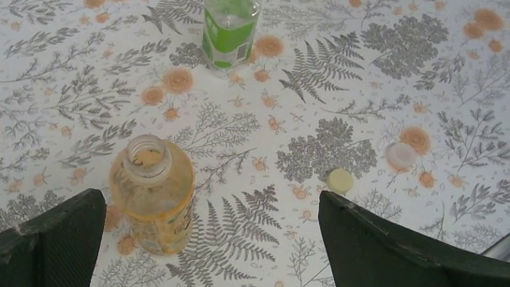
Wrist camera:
(1) With the camera held level facing north, which way from centre lies the amber bottle at (153, 192), west or east?
Solution: west
(2) A point further along the ray from the yellowish cap at (341, 180) past the green bottle at (229, 19) lies on which side of the green bottle at (229, 19), left or right?
Solution: left
(3) To stack the yellowish cap at (341, 180) on top of the amber bottle at (153, 192), which way across the picture must the yellowish cap at (341, 180) be moved, right or left?
Solution: left
